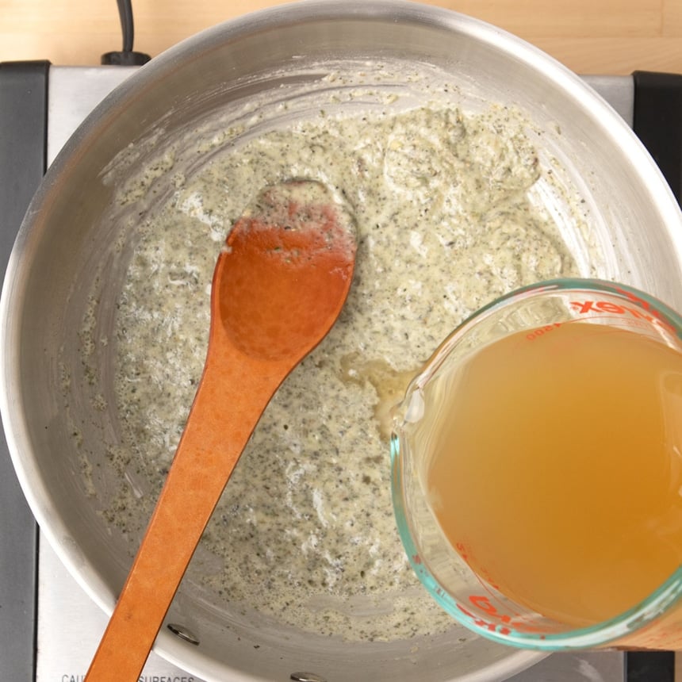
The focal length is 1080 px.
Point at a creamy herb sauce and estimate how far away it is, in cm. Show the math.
Location: (358, 371)
Edge pixels: (235, 605), (417, 109)
Size in the image = √((417 − 235)² + (605 − 109)²) = 528 px
Real size ≈ 24.5 cm
Distance from the camera = focal length × real size ÷ size in the image = 1080 × 24.5 ÷ 528 = 50.1 cm
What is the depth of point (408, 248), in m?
0.503
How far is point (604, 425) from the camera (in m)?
0.393
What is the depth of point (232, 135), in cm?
50.8
